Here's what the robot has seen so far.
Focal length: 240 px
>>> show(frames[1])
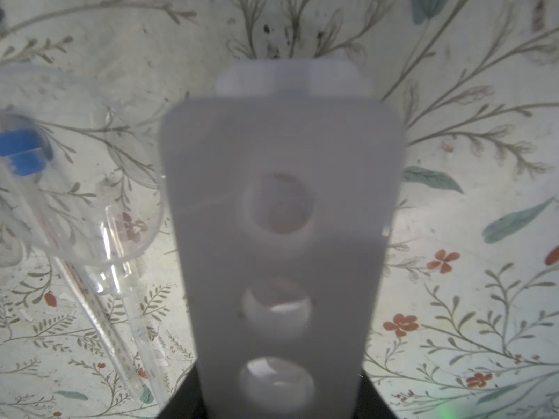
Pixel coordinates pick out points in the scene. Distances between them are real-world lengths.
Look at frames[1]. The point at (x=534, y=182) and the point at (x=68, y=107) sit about 8.1 inches from each other.
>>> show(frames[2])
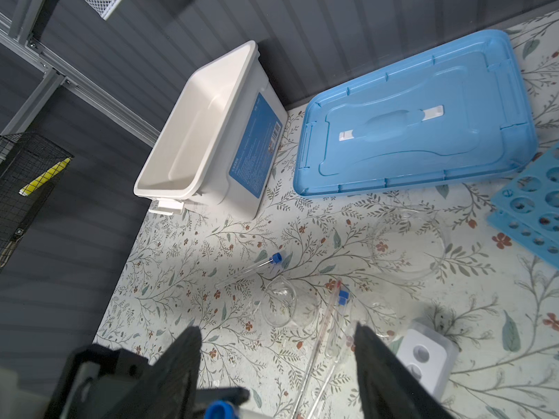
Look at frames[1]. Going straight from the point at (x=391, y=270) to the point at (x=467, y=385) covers 4.5 inches.
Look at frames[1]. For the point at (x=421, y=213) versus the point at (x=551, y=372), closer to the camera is the point at (x=421, y=213).
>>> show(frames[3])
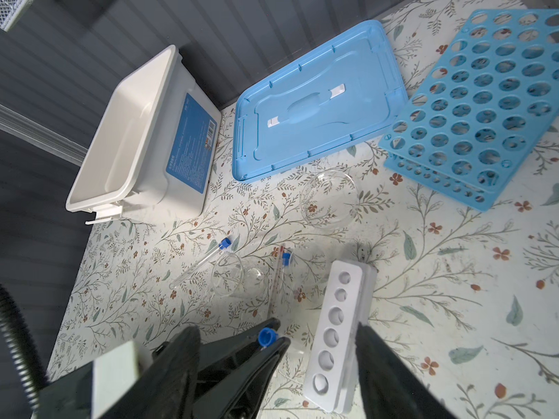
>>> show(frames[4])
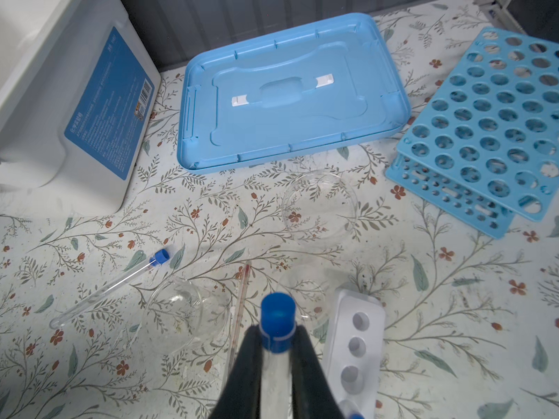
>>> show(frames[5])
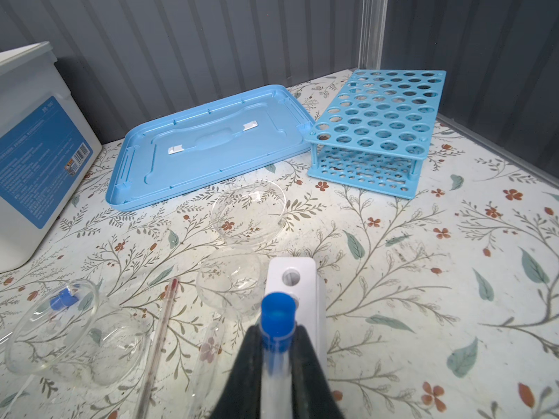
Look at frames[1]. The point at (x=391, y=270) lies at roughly 5.0 inches from the camera.
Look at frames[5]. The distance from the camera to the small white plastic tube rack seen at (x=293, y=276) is 7.0 inches.
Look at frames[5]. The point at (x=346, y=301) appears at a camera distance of 8.1 inches.
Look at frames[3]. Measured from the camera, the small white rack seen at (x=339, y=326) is 10.3 inches away.
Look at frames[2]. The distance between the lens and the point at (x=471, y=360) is 9.7 inches.
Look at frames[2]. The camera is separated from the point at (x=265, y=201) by 20.1 inches.
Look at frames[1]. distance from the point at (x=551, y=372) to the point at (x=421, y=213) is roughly 6.0 inches
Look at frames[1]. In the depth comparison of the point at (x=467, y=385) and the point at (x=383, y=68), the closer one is the point at (x=383, y=68).
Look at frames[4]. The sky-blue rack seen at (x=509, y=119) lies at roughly 9.5 inches from the camera.
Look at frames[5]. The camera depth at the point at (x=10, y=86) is 11.7 inches.
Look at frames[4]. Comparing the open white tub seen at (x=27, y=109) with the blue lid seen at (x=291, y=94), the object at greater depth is the blue lid.
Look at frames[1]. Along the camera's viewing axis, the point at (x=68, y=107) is 3.8 inches out.
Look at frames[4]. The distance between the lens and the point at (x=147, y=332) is 10.8 inches.
